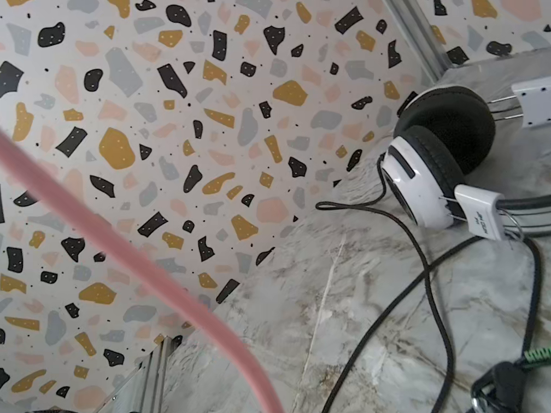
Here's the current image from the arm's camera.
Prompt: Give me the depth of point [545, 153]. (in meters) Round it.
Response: Looks like 0.35 m.

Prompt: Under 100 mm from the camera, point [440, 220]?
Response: no

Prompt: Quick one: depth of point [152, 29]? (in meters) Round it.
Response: Approximately 0.64 m.

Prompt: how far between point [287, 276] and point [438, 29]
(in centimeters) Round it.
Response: Somewhere around 50 cm.

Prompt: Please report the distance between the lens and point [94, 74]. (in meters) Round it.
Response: 0.63 m.

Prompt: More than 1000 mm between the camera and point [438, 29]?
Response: no

